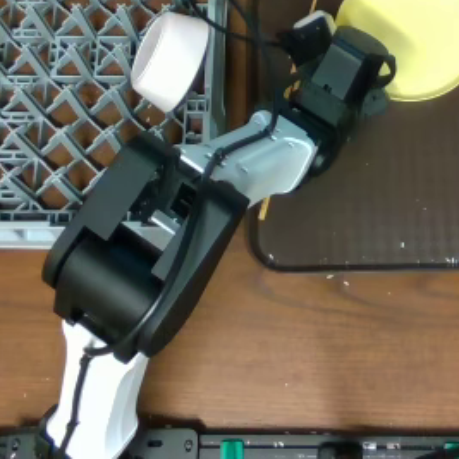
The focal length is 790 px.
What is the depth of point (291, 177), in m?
0.674
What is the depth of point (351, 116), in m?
0.809
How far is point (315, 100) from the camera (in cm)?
74.9
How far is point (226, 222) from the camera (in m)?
0.502
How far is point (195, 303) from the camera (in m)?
0.545
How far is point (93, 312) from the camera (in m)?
0.514
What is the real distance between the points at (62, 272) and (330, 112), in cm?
32.0
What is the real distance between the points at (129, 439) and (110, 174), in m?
0.300
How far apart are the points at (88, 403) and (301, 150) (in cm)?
26.0
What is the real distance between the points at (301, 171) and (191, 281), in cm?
20.6
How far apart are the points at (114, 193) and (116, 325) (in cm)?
8.6
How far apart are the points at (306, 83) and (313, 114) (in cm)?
3.1
